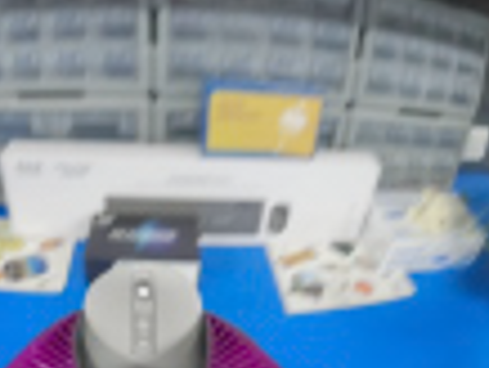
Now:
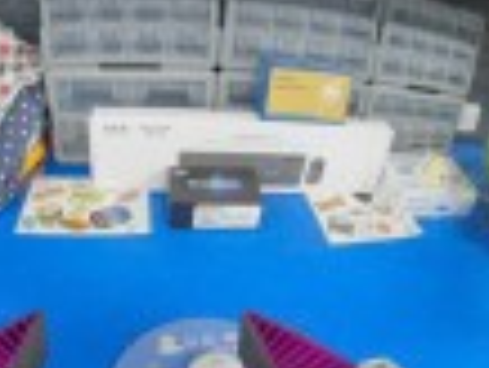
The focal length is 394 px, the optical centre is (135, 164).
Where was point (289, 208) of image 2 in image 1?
[244, 264]
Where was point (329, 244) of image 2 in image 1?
[288, 311]
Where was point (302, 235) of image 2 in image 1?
[254, 299]
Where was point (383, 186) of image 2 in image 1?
[368, 233]
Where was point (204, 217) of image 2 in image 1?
[126, 276]
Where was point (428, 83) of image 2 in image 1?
[426, 103]
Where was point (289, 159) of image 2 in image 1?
[242, 204]
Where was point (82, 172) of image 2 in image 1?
[10, 213]
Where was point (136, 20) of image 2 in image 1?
[55, 40]
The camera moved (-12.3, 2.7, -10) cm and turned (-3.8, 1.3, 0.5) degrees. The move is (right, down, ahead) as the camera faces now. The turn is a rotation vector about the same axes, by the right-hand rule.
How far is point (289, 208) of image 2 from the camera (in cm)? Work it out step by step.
In image 1: (244, 264)
Lens distortion: too large to triangulate
Depth: about 62.7 cm
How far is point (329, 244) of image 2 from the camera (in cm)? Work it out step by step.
In image 1: (288, 311)
Lens distortion: too large to triangulate
Depth: about 54.9 cm
